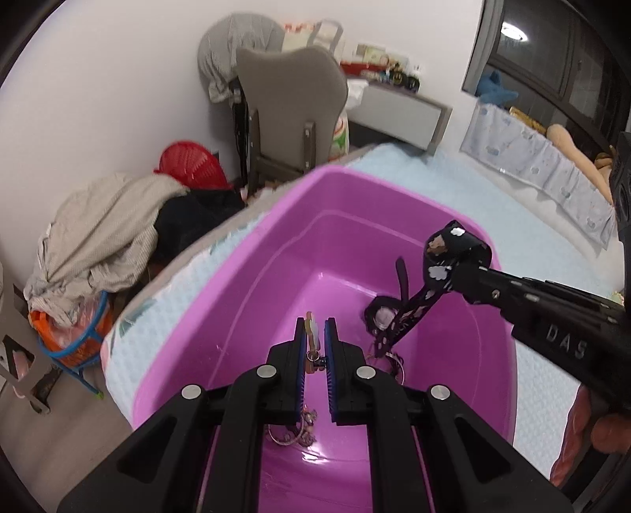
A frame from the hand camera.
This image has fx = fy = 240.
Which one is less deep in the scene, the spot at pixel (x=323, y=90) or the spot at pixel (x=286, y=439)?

The spot at pixel (x=286, y=439).

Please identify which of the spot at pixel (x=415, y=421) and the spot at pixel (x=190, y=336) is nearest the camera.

The spot at pixel (x=415, y=421).

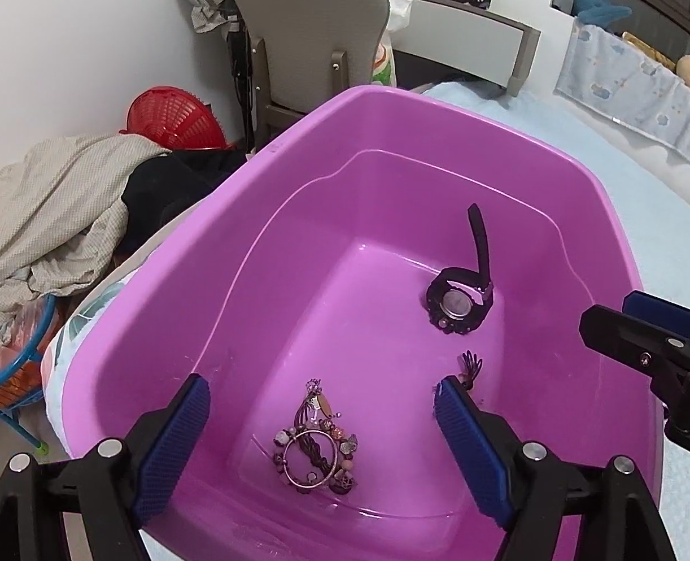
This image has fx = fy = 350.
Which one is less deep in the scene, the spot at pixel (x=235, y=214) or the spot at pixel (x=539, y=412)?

The spot at pixel (x=235, y=214).

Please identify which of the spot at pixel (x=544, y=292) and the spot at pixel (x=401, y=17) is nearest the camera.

The spot at pixel (x=544, y=292).

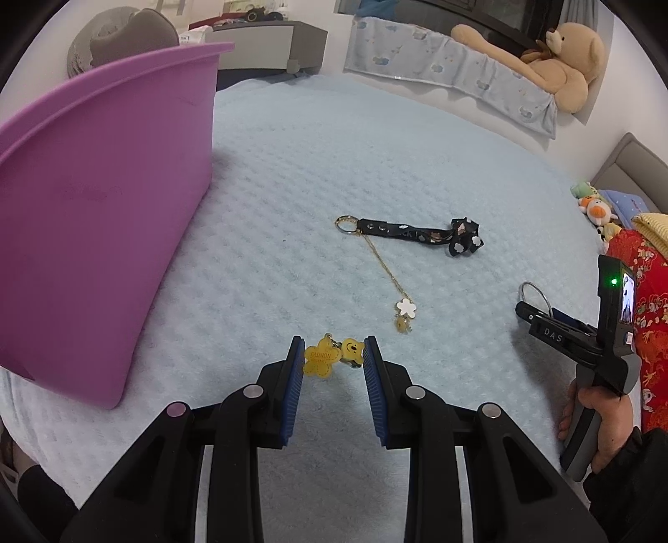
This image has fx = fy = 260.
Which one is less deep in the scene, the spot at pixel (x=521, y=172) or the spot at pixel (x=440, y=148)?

The spot at pixel (x=440, y=148).

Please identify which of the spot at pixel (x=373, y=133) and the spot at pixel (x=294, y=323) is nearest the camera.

The spot at pixel (x=294, y=323).

